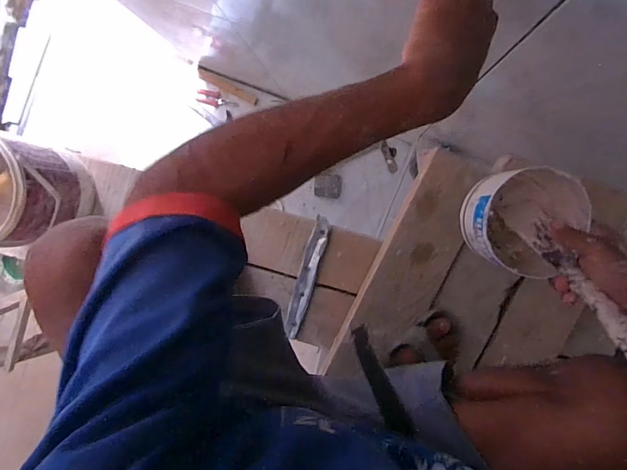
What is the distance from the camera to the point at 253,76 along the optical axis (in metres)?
1.53

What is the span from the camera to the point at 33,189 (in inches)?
24.16

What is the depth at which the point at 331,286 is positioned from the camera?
0.76 m

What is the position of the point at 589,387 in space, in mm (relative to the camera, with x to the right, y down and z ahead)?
(262, 145, 372)

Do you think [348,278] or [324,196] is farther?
[324,196]

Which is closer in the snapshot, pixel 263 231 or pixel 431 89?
pixel 431 89

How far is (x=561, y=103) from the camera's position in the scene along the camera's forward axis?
2.097 feet

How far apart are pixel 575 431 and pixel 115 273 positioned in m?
0.42

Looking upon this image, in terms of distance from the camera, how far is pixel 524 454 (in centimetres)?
38.4

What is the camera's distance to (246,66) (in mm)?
1521

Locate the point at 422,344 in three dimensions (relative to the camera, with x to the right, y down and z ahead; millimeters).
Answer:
(188, 189, 678)

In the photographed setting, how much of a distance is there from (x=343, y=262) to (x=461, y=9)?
0.52 m

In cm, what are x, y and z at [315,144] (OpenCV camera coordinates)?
(0.1, -6.7, 29.0)

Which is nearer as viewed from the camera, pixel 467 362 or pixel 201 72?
pixel 467 362

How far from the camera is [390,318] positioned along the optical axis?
685 millimetres

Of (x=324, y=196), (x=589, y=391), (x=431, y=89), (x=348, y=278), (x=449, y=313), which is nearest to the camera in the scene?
(x=431, y=89)

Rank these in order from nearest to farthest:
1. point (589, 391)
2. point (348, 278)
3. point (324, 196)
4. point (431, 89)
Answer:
point (431, 89), point (589, 391), point (348, 278), point (324, 196)

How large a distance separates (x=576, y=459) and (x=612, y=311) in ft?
0.46

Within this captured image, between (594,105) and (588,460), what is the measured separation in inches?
20.04

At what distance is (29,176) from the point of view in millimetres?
610

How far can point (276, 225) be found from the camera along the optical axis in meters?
0.74

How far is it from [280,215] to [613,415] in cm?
55.0

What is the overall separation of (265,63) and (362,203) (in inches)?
26.06
